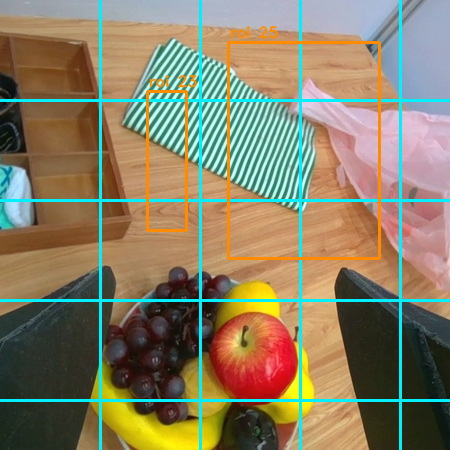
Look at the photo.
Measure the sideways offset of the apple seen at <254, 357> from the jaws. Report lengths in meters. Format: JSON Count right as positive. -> {"right_m": 0.023}
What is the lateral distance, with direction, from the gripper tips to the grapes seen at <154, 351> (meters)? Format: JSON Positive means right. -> {"right_m": -0.060}
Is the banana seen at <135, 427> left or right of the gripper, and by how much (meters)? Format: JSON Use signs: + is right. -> {"right_m": -0.075}
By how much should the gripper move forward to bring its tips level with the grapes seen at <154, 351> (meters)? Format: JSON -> {"answer_m": 0.056}
